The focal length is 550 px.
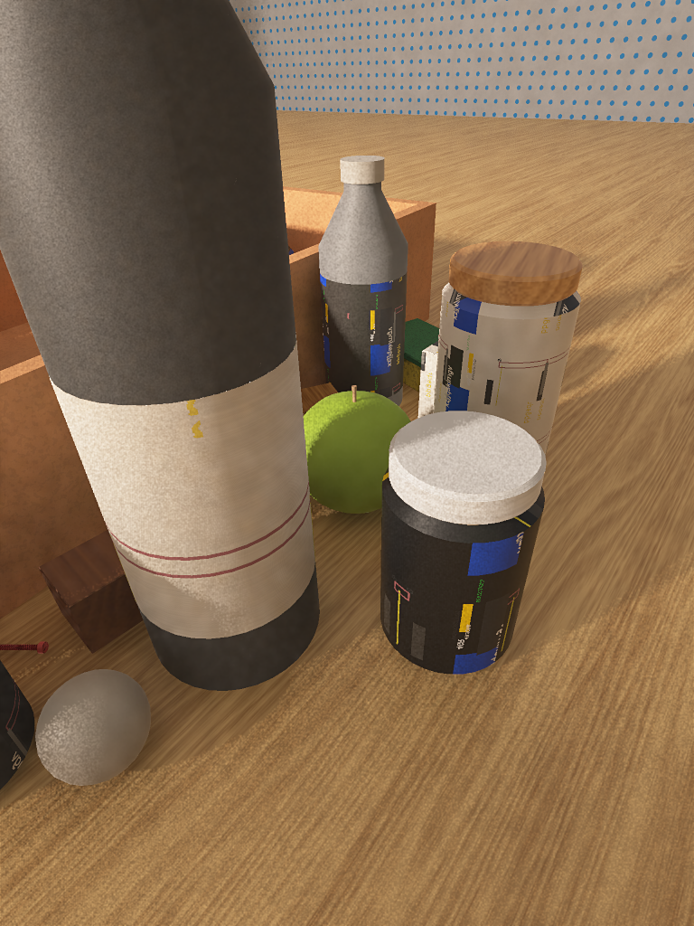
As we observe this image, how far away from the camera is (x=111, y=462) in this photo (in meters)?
0.18

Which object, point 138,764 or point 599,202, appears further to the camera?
point 599,202

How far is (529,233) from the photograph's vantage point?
2.944 feet

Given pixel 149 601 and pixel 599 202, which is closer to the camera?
pixel 149 601

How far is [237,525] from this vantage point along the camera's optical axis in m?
0.20

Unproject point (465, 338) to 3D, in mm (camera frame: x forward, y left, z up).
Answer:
(300, -65, 68)

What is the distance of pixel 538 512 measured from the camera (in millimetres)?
218

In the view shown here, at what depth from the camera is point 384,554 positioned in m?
0.25

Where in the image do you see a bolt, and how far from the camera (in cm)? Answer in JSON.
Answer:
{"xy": [39, 647], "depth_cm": 27.5}

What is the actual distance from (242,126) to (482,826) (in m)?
0.25

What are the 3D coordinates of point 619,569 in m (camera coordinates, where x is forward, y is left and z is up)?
(0.314, -0.155, -0.060)

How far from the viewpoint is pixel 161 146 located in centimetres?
13.1

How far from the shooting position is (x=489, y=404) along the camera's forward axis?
31.3 cm

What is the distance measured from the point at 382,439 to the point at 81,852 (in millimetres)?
227

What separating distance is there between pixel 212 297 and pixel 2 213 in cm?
5.6

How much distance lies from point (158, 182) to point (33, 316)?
2.36 inches

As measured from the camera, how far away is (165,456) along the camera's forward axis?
0.587 ft

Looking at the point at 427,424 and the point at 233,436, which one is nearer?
the point at 233,436
